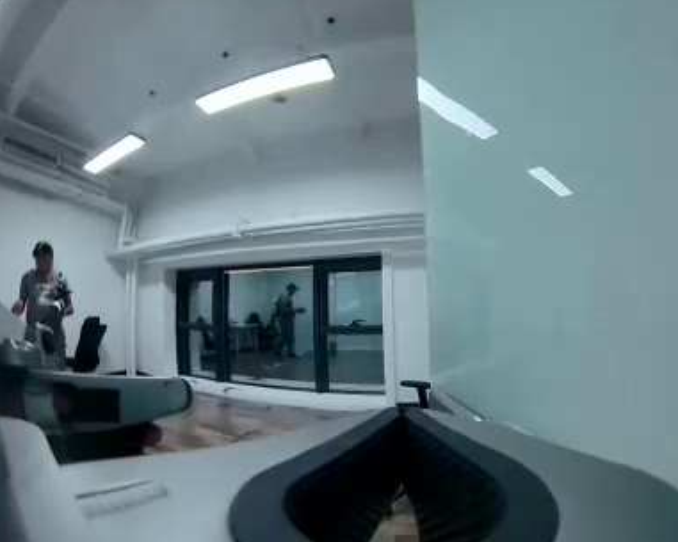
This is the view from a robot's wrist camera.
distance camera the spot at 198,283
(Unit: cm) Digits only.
373.1
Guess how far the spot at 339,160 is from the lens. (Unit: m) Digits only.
2.771
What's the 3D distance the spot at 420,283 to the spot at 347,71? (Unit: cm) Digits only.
204.9
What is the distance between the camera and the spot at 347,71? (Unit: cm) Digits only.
208.3
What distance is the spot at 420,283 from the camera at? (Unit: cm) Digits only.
252.0
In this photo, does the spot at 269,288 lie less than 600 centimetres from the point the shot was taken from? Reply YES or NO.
YES.
